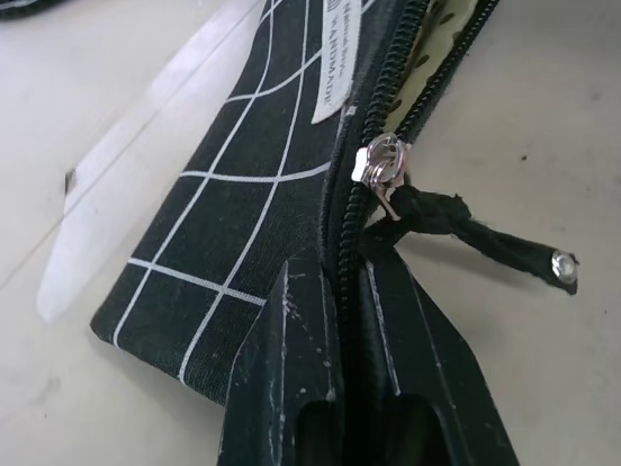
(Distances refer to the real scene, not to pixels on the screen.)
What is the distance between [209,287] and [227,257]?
1.0 centimetres

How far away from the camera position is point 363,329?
0.069 m

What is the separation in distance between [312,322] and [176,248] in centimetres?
9.5

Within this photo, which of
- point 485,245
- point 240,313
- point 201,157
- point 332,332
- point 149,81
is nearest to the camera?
point 332,332

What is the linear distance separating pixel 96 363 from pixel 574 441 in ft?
0.444

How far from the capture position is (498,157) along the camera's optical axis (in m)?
0.131

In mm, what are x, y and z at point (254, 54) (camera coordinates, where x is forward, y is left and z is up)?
(192, 24, 77)

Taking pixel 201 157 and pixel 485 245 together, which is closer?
pixel 485 245

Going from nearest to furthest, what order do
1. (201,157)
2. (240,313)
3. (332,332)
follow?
(332,332) < (240,313) < (201,157)

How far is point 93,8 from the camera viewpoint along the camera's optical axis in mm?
269

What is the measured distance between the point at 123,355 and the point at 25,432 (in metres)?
0.041

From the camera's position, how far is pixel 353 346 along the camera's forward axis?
0.073m

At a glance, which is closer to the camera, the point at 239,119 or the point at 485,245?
the point at 485,245

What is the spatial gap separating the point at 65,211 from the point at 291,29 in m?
0.123

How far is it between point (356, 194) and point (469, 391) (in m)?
0.037

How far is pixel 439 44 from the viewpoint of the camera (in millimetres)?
91

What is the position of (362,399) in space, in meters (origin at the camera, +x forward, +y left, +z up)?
(0.067, -0.008, -0.025)

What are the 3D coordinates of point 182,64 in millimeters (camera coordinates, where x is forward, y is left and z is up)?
(213, 62, 82)

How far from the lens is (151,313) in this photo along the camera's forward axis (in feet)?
0.458

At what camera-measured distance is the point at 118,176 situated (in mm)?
190

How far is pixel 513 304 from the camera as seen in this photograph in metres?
0.108

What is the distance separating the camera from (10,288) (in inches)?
6.95

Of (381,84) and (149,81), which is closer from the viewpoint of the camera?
(381,84)
